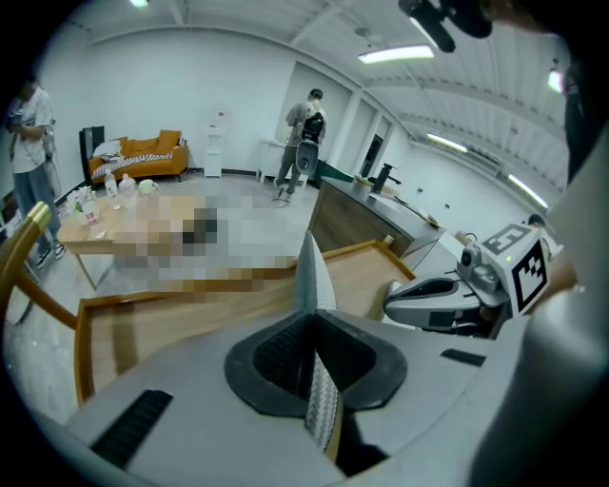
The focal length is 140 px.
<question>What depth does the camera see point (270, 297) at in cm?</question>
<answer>20.0 cm</answer>
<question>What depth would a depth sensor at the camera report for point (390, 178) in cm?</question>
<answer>70.4 cm</answer>
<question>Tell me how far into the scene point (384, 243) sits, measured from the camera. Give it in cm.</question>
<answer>40.6 cm</answer>
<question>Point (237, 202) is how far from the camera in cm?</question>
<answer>168.7 cm</answer>
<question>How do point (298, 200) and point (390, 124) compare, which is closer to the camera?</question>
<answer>point (298, 200)</answer>
